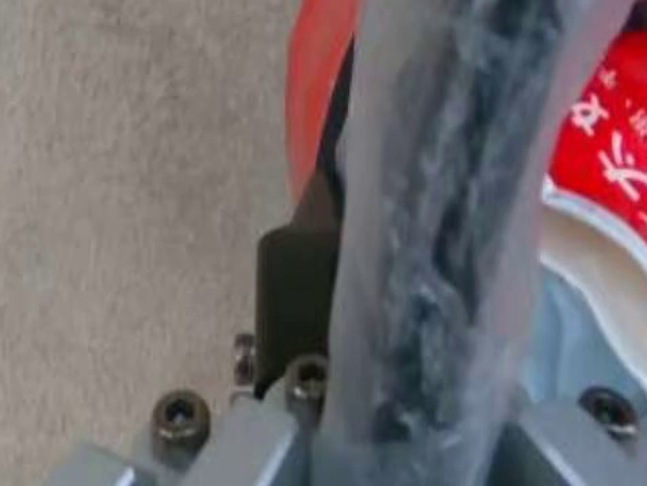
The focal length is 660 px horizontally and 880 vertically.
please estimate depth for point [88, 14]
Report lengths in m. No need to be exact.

I'd estimate 0.37 meters.

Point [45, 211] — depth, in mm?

Estimated at 362 millimeters.

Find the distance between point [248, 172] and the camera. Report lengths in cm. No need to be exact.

38 centimeters or so.

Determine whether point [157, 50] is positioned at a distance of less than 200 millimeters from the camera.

nope

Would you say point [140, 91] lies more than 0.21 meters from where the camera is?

yep

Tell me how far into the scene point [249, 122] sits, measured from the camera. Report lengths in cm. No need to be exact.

Maybe 38 centimeters.

